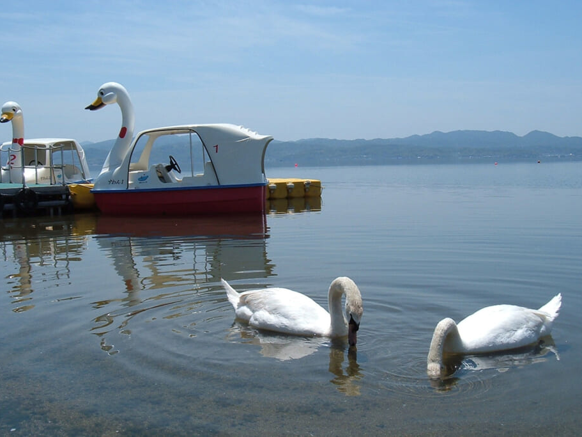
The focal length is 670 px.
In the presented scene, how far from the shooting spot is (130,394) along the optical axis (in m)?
5.51

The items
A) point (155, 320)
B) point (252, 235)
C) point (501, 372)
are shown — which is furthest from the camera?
point (252, 235)

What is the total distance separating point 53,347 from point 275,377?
246 cm

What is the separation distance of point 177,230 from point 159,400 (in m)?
12.0

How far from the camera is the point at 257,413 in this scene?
514cm

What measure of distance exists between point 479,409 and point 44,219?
19131mm

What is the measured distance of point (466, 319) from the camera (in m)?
6.83

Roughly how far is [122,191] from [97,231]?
3812 mm

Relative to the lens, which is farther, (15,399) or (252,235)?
(252,235)

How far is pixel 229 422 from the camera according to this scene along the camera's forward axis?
497 centimetres

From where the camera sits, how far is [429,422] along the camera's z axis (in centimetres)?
492

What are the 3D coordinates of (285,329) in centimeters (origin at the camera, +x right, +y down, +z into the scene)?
(-6, 119, 718)

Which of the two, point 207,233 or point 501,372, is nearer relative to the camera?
point 501,372

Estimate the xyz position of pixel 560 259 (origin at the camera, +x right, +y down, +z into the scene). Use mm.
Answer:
(4647, 705, 11484)

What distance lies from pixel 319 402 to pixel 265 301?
228 cm

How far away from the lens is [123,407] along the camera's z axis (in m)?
5.25

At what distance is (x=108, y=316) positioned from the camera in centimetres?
798

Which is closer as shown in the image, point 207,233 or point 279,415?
point 279,415

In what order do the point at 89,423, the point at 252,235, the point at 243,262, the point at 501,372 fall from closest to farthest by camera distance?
1. the point at 89,423
2. the point at 501,372
3. the point at 243,262
4. the point at 252,235

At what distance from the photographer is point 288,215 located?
21.5 m

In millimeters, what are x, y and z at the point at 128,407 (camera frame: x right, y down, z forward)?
(-1279, 1480, 5249)

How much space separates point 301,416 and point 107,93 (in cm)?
1959

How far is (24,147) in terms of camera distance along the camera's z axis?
78.5 ft
